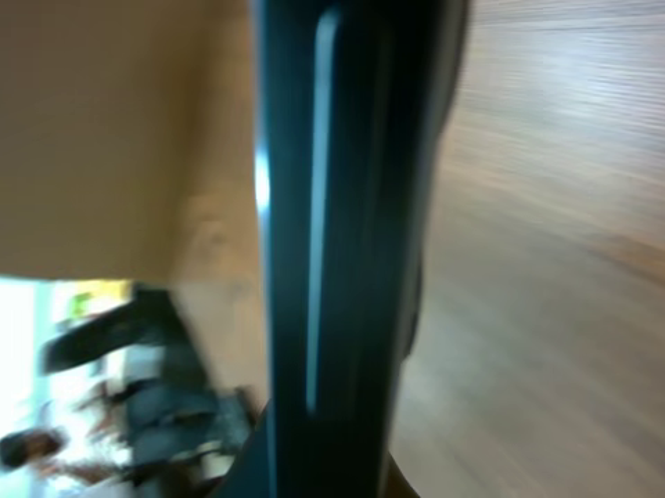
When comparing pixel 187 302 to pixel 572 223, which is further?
pixel 187 302

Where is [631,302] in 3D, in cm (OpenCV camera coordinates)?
(14.2, 2.5, 21.7)

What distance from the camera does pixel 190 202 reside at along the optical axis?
83.0cm

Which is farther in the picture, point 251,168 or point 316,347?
point 251,168

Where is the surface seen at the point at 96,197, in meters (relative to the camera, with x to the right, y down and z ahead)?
(-0.418, -0.092, 0.777)

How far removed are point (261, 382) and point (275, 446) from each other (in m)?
0.516

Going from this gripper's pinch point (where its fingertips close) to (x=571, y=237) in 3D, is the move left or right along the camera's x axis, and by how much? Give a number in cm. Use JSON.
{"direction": "right", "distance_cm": 13.0}

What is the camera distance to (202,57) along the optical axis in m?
0.769

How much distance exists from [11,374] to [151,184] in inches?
98.75

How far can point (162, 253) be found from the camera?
88.2cm

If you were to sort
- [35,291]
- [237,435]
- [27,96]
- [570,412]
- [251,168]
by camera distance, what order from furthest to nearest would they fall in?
[35,291], [27,96], [251,168], [237,435], [570,412]

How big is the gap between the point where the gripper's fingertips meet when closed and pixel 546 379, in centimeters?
20.1

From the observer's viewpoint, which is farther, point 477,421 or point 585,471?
point 477,421

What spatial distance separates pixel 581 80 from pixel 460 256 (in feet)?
0.401

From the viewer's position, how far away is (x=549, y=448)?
0.248 metres

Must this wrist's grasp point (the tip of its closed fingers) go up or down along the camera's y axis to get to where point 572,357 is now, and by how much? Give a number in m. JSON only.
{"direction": "down", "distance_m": 0.023}

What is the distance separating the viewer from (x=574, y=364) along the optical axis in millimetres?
238

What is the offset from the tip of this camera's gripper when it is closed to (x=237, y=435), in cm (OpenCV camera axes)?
(-11.0, 18.8, 43.8)

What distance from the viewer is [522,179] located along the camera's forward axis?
0.877 ft

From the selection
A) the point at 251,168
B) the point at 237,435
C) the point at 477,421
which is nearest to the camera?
the point at 477,421

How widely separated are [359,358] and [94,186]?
83.1 centimetres

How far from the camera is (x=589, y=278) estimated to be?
0.234 meters

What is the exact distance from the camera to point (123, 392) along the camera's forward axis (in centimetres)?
229.5

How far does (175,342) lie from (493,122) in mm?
1495

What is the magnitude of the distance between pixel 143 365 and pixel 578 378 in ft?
7.948

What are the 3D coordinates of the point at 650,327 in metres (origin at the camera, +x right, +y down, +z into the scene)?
(0.146, 0.036, 0.211)

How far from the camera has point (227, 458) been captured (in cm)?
52.6
